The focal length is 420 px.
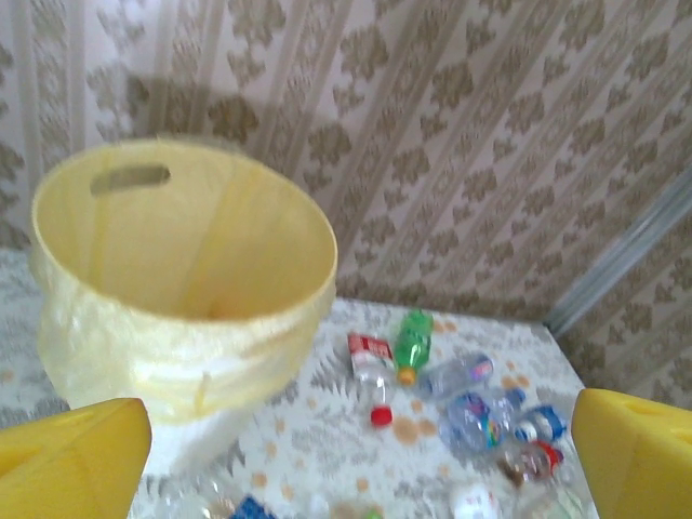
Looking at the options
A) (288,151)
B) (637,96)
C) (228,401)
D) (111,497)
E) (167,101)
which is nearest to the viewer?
(111,497)

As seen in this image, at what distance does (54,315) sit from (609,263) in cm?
101.9

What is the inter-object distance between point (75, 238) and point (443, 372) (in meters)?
0.595

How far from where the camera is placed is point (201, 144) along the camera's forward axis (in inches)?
18.79

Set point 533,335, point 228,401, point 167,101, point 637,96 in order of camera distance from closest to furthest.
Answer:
point 228,401 < point 167,101 < point 637,96 < point 533,335

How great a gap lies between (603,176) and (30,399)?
95.5 centimetres

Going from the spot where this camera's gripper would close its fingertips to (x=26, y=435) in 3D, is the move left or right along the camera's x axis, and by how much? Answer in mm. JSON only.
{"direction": "left", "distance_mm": 59}

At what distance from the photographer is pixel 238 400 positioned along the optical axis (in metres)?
0.362

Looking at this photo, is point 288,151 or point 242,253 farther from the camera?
point 288,151

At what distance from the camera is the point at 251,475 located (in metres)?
0.521

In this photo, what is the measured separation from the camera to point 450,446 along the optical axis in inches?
26.03

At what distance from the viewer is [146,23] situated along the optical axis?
479 mm

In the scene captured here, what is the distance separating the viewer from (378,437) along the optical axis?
0.628 metres

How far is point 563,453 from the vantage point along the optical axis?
0.729 meters

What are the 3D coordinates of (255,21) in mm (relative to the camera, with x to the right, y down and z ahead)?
(-112, -286, 499)

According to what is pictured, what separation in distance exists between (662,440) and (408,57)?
1.907 ft

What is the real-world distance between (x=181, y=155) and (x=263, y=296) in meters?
0.198

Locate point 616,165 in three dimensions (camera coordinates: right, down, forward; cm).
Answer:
(49.2, -17.3, 76.7)

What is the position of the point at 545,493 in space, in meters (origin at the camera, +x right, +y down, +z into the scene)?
(0.305, 0.363, 0.649)

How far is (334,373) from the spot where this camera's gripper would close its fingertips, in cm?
61.3

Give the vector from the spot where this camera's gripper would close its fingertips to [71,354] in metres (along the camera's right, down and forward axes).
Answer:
(-0.199, 0.032, 0.203)

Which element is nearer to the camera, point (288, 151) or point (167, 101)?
point (167, 101)

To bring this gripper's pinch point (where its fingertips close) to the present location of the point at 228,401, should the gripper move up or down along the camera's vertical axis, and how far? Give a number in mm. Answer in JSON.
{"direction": "down", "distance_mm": 85}

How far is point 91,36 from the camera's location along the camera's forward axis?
476 millimetres

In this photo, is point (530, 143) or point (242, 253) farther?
point (530, 143)

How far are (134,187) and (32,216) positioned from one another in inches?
6.27

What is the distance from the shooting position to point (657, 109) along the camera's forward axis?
70.2 cm
